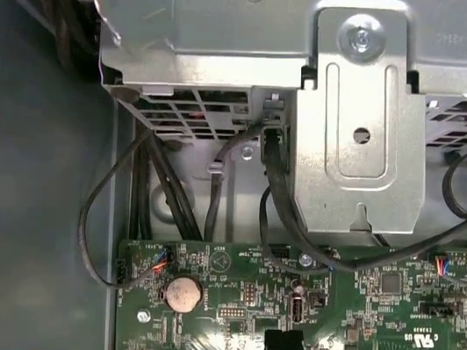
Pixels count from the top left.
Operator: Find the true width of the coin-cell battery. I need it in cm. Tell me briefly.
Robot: The width of the coin-cell battery is 2 cm.
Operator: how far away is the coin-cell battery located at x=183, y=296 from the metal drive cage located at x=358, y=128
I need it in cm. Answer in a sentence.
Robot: Measured point to point, the metal drive cage and the coin-cell battery are 13 cm apart.
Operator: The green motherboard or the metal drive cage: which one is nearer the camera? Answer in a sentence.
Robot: Checking the green motherboard against the metal drive cage, the one with less depth is the metal drive cage.
